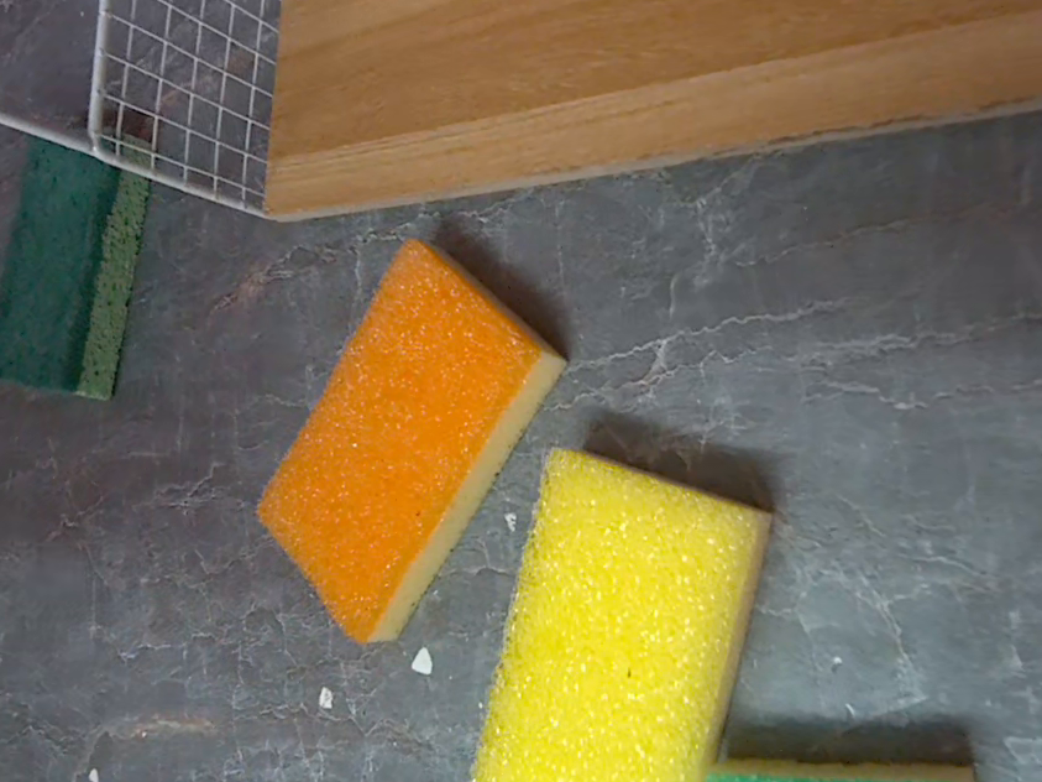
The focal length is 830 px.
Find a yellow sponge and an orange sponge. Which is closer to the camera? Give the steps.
Yellow sponge: pixel (637, 580), depth ≈ 23.8 cm
Orange sponge: pixel (439, 384), depth ≈ 28.0 cm
Compare the depths: 23.8 < 28.0
Closer: yellow sponge
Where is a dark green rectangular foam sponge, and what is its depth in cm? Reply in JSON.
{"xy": [59, 317], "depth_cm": 37.8}
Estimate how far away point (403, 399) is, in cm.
28.6
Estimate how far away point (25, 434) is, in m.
0.418
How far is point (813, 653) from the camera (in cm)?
23.6
